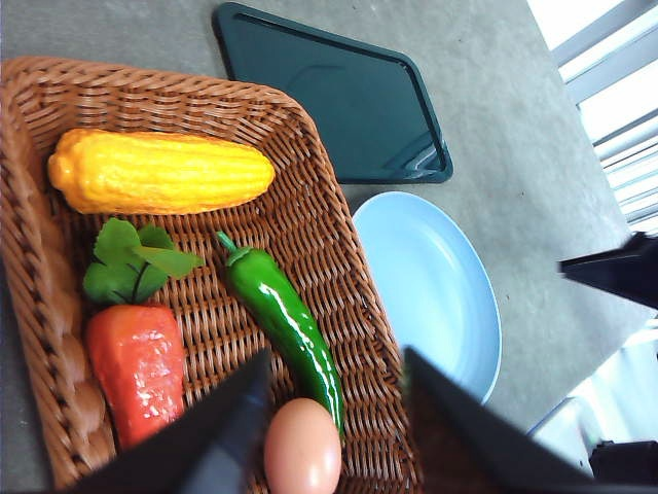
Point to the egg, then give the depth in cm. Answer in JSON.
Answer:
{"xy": [302, 448], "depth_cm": 25.1}

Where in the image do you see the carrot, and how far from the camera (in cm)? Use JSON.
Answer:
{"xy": [136, 371], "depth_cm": 21.6}

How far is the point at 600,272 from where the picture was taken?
33.1cm

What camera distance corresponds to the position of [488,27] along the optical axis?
31.65 inches

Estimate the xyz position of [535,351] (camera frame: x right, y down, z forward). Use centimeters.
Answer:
(22.2, 12.1, 53.9)

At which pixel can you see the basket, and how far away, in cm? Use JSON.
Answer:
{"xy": [308, 211], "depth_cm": 32.9}

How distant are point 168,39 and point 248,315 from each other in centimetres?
22.2

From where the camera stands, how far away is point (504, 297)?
53.7 centimetres

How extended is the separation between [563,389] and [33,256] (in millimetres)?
549

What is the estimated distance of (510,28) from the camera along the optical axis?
0.875m

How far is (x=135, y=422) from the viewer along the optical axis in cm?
21.5

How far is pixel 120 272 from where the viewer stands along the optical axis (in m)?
0.224

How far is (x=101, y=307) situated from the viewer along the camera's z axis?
0.229 m

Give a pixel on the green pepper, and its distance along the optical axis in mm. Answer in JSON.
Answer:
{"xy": [283, 320], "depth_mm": 290}

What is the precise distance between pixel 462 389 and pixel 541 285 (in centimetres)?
55.2

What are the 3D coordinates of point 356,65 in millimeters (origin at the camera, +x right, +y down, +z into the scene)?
(15, -193, 499)

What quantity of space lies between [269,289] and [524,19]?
925mm

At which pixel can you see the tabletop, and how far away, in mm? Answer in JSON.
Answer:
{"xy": [494, 112], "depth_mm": 697}

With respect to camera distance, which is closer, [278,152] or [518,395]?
[278,152]

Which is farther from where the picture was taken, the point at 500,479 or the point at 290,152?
the point at 290,152

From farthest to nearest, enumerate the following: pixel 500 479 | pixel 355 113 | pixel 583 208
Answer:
pixel 583 208, pixel 355 113, pixel 500 479

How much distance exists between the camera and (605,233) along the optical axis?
0.814 meters
